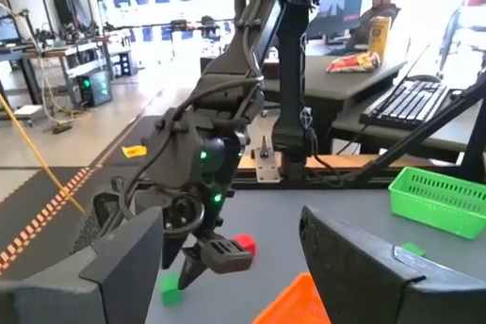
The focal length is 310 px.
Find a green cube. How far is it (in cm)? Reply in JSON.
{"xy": [171, 293], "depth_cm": 42.8}
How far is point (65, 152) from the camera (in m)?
3.082
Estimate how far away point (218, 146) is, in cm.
30.6
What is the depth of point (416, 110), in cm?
78.1
